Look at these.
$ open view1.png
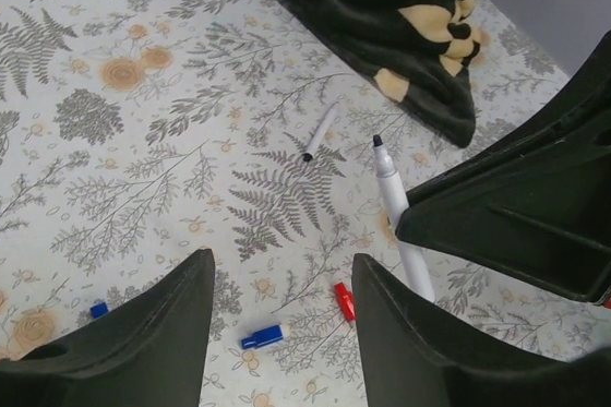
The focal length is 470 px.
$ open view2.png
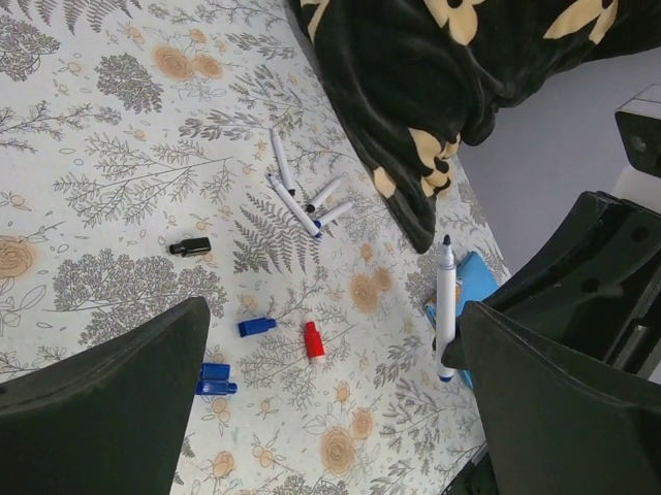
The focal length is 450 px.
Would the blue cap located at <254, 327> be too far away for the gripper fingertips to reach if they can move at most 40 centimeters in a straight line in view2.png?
No
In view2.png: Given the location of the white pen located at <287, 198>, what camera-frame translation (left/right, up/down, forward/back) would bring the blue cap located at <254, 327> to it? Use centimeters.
1.9 centimeters right, 12.4 centimeters up, 8.5 centimeters forward
